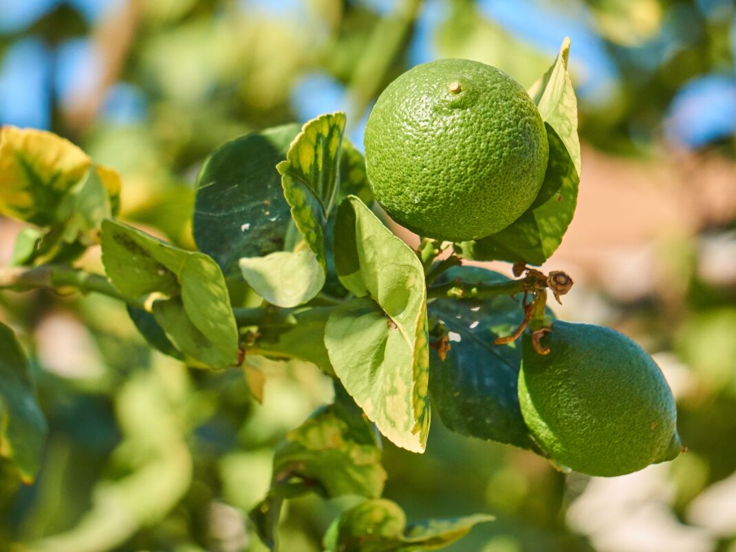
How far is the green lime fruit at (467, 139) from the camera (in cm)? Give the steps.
Endpoints: (363, 147), (548, 147)
Actual size ≈ 5.0 cm
Apparent size = 548 − 363 = 185 px
Focal length ≈ 2980 px
Distance = focal length × actual size ÷ apparent size = 2980 × 5.0 ÷ 185 = 80.5 cm
